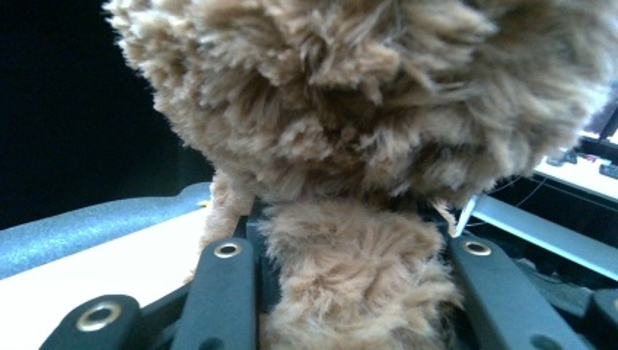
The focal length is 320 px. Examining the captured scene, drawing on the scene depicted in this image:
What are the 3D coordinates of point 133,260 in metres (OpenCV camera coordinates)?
(-0.299, 0.146, 0.538)

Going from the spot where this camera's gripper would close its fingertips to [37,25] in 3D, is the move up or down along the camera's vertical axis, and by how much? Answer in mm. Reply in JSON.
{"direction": "up", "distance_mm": 427}

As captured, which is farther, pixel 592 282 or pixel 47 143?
pixel 592 282

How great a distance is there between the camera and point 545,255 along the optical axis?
2034 mm

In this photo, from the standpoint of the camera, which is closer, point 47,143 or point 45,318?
point 45,318

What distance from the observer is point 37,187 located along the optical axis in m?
1.07

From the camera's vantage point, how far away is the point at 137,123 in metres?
1.23

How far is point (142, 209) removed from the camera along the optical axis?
52.79 inches

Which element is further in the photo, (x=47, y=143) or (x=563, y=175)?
(x=563, y=175)

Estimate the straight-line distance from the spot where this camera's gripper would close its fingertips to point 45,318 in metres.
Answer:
0.51

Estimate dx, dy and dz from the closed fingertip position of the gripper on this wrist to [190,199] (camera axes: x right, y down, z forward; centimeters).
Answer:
(-56.6, 10.8, 137.7)

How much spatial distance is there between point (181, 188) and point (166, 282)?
1072 millimetres

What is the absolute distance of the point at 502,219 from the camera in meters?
1.91

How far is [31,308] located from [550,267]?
2556 mm

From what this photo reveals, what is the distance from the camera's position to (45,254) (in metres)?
1.03

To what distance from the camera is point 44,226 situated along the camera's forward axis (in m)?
1.13

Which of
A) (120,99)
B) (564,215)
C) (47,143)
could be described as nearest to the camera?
(47,143)

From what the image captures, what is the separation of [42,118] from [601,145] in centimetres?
237.0

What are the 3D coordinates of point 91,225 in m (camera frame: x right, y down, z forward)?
(-0.826, 0.192, 1.195)

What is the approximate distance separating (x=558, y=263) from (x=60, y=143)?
8.834 ft

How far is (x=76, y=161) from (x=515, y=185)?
88.78 inches

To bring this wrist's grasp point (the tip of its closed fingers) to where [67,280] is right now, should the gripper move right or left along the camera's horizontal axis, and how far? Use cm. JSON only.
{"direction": "left", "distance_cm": 37.2}

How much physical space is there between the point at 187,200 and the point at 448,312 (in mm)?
1528

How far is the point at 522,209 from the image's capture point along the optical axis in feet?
6.36

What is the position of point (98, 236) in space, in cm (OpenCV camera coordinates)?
(-76.9, 22.8, 115.1)

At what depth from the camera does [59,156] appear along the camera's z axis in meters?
1.08

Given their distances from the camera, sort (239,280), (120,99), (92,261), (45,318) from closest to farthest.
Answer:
(239,280) < (45,318) < (92,261) < (120,99)
